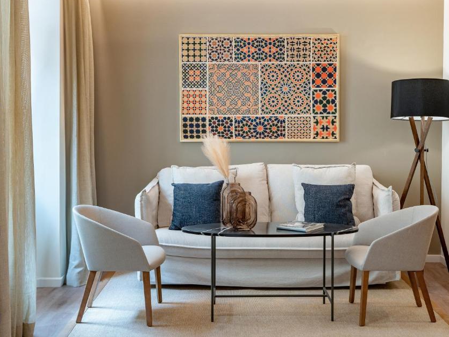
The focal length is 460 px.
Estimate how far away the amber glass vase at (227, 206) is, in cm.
302.9
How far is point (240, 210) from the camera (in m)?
3.000
